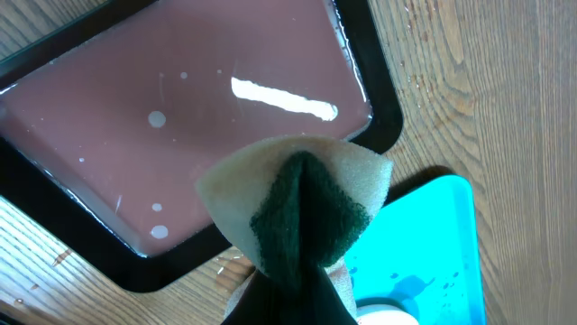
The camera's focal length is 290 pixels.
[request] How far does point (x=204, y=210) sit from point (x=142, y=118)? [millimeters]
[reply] 96 mm
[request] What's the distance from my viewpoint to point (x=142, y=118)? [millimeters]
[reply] 222 mm
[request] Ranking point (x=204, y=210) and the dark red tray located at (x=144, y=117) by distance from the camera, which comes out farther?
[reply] point (x=204, y=210)
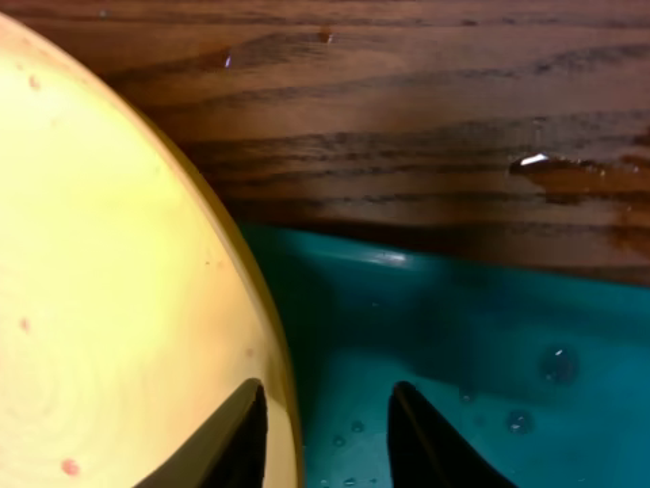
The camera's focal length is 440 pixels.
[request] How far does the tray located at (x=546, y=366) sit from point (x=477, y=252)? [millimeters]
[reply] 29 mm
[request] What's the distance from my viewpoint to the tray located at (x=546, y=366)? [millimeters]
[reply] 98 mm
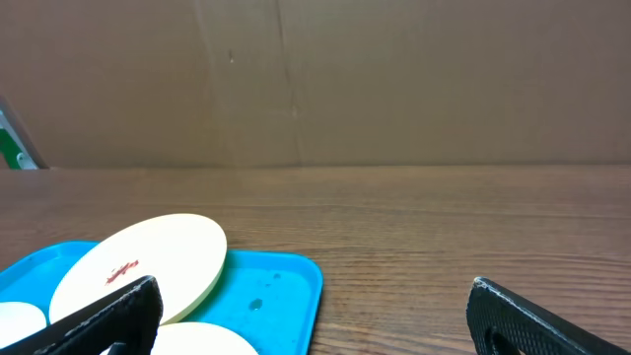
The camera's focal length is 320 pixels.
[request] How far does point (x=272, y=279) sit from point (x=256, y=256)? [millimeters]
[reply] 35 mm
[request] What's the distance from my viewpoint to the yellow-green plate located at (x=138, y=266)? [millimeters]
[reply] 385 mm
